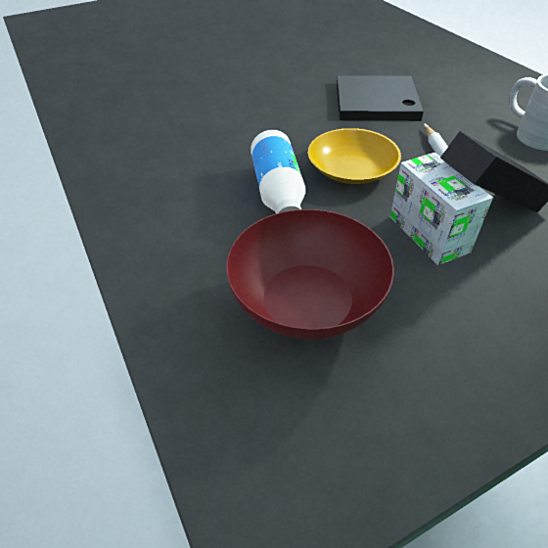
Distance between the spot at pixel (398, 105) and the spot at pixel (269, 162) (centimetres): 29.3
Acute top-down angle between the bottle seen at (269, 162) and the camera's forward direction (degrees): 8
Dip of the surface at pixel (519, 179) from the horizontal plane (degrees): 90
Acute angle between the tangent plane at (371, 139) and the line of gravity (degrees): 38
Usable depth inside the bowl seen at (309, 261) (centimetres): 5.2
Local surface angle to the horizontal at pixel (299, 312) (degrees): 0
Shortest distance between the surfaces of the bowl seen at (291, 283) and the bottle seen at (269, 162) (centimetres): 3.0
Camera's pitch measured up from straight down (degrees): 43
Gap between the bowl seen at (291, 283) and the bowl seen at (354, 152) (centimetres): 11.0
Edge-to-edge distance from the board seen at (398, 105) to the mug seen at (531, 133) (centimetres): 12.7
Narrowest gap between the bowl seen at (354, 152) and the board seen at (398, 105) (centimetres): 7.3
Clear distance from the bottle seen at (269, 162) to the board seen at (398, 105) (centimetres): 14.3
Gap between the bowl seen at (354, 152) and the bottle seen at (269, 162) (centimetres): 1.9
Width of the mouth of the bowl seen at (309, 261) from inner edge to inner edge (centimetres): 15.7
